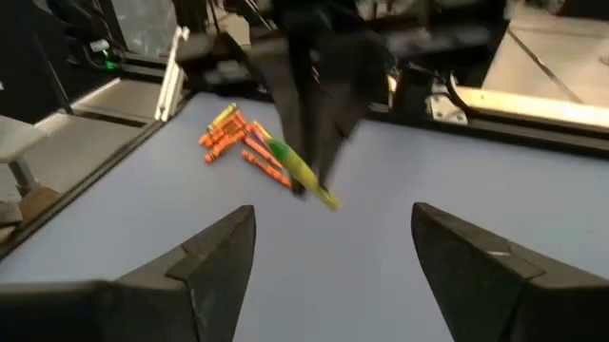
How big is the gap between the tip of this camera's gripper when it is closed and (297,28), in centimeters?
10.6

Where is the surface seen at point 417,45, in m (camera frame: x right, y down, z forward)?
(0.057, -0.062, 0.153)

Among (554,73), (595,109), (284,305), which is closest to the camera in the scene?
(284,305)

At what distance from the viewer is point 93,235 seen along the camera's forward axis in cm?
30.2

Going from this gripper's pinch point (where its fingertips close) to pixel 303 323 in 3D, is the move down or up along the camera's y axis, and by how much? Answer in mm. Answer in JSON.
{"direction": "down", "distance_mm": 104}

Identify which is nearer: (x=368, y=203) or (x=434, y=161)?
(x=368, y=203)

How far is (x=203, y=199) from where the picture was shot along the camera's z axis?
346 mm

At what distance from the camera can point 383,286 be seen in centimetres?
27.2

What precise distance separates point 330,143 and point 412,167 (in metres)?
0.280

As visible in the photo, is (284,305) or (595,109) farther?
(595,109)

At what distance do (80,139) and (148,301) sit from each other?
1.553 feet

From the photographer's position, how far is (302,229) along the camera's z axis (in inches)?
12.52

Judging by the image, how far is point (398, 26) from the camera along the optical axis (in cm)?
14.7

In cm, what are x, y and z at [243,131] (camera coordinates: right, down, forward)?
(-8.3, -5.3, 43.1)

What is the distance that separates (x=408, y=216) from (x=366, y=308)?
0.399 feet

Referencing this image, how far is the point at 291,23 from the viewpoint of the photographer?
16.0 cm

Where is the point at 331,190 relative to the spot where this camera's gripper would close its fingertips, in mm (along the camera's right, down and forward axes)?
(24, 6, 255)

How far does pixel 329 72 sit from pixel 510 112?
1.561ft

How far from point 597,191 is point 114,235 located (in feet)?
1.827

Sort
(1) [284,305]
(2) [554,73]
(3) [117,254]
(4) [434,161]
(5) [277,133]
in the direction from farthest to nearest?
(2) [554,73] > (5) [277,133] > (4) [434,161] > (3) [117,254] > (1) [284,305]

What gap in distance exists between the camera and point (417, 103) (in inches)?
18.17

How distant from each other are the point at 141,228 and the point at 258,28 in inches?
9.33

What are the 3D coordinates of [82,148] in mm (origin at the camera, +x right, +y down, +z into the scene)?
(-293, -28, 407)

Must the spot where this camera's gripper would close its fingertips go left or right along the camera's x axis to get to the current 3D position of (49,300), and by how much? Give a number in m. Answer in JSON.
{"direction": "left", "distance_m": 0.039}

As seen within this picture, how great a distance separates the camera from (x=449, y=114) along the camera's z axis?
468mm

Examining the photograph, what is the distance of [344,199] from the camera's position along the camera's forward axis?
35.4 centimetres
